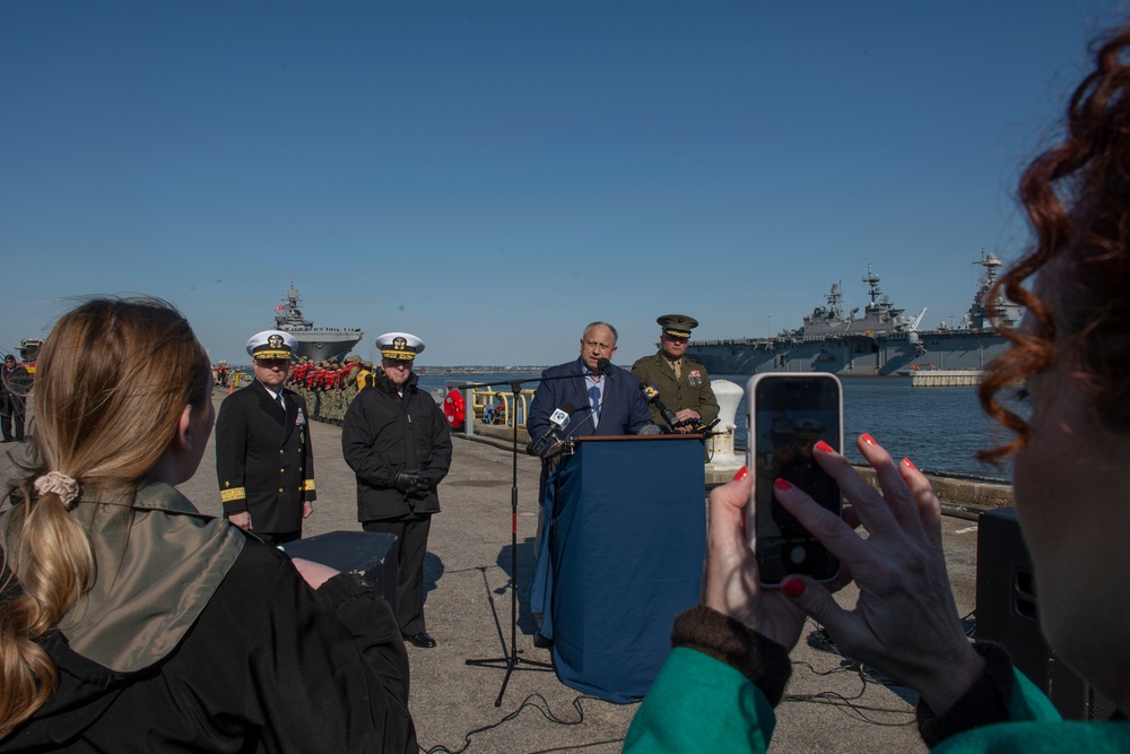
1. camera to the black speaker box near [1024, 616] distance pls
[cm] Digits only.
354
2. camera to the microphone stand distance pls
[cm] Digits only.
419
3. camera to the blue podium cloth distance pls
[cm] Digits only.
410
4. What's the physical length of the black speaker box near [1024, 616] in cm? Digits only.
83
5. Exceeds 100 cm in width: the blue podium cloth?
No
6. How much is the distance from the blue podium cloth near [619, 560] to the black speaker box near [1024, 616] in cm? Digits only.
158
